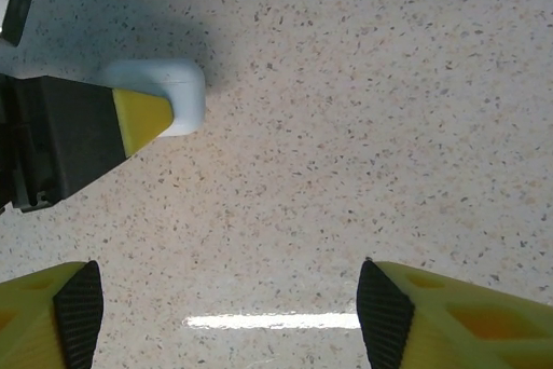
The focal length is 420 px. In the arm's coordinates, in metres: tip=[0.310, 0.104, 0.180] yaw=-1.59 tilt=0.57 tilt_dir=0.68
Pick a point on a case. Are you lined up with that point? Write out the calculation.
Case: pixel (173, 87)
Going straight down, the gripper lands at: (336, 173)
Error right in the picture ≈ -0.082 m
Error up in the picture ≈ 0.051 m
Picture right, in the arm's axes = (cos(yaw), sin(yaw)) = (cos(-1.59), sin(-1.59)) = (-0.019, -1.000)
Picture up, in the arm's axes = (-sin(yaw), cos(yaw)) = (1.000, -0.019)
Move = error right × picture right + error up × picture up = -0.082 × (-0.019, -1.000) + 0.051 × (1.000, -0.019) = (0.053, 0.081) m
New position = tip + move = (0.310, 0.104) + (0.053, 0.081) = (0.363, 0.185) m
Length of the move = √(0.053² + 0.081²) = 0.097 m
Lined up (within 0.02 m)? 0.097 ≥ 0.02, so no
